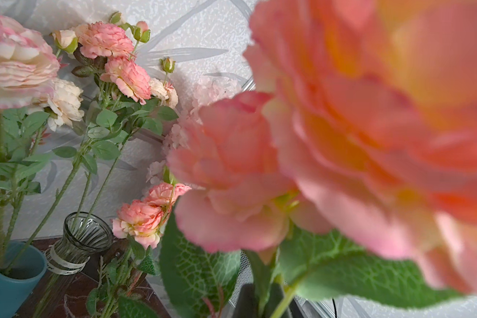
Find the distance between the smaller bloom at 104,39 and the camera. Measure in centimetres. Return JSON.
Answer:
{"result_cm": 38.1}
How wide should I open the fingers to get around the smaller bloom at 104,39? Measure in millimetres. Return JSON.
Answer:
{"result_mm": 51}
